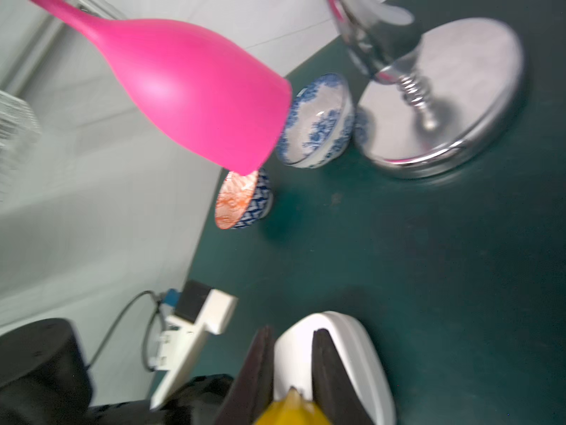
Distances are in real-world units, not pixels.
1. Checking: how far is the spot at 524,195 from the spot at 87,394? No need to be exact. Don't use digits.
three hundred thirty-one millimetres
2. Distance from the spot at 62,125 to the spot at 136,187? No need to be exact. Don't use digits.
one hundred sixty-two millimetres
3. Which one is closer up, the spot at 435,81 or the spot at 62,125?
the spot at 435,81
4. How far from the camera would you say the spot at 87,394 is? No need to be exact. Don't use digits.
one hundred seventy millimetres
